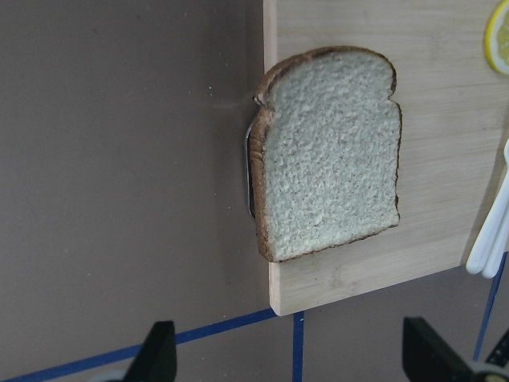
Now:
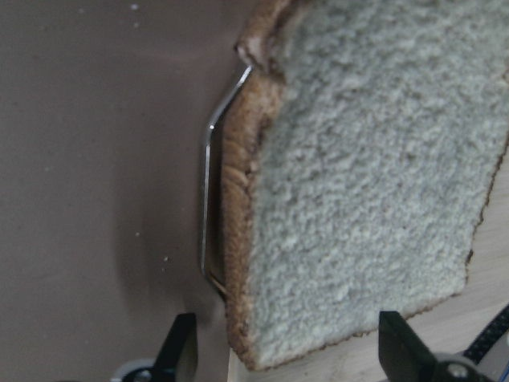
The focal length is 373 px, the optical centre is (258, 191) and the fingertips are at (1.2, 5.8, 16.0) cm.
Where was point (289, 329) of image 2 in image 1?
[290, 239]
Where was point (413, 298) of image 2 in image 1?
[364, 226]
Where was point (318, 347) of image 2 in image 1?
[308, 252]
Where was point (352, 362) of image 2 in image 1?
[345, 274]
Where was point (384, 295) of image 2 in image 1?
[345, 223]
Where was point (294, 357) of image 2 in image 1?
[295, 256]
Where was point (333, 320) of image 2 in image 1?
[316, 236]
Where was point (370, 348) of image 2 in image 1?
[356, 265]
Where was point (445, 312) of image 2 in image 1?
[402, 243]
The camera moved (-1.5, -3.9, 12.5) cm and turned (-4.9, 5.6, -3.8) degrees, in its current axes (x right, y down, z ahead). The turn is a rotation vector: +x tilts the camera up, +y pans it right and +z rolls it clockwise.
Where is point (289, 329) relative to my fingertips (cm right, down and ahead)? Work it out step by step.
In image 1: (290, 239)
Lens distortion: small
Without the rotation = (290, 239) rotated by (4.9, -5.6, 3.8) degrees = (251, 208)
Parallax in y = 208 - 329 = -121 px
Pixels from centre = 208 - 191 = 17 px
Depth = (focal length × move down - pixels from centre × move ahead) / parallax = (373 × (-3.9) - 17 × 12.5) / (-121) = (-1454.7 - 212.5) / (-121) = -1667.2 / (-121) = 13.8 cm
Right of the camera = (x - centre x) × depth / focal length = (289 - 258) × 13.8 / 373 = 1.1 cm
Down from the camera = (y - centre y) × depth / focal length = (329 - 191) × 13.8 / 373 = 5.1 cm
Offset = (right, down, depth) - fingertips = (1.1, 5.1, 13.8) - (1.2, 5.8, 16.0) = (-0.1, -0.7, -2.2) cm
Between the fingers? yes
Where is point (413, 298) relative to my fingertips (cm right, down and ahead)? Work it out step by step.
In image 1: (364, 226)
Lens distortion: small
Without the rotation = (364, 226) rotated by (4.9, -5.6, 3.8) degrees = (324, 199)
Parallax in y = 199 - 298 = -99 px
Pixels from centre = 199 - 191 = 8 px
Depth = (focal length × move down - pixels from centre × move ahead) / parallax = (373 × (-3.9) - 8 × 12.5) / (-99) = (-1454.7 - 100) / (-99) = -1554.7 / (-99) = 15.7 cm
Right of the camera = (x - centre x) × depth / focal length = (413 - 258) × 15.7 / 373 = 6.5 cm
Down from the camera = (y - centre y) × depth / focal length = (298 - 191) × 15.7 / 373 = 4.5 cm
Offset = (right, down, depth) - fingertips = (6.5, 4.5, 15.7) - (1.2, 5.8, 16.0) = (5.3, -1.3, -0.3) cm
Between the fingers? no
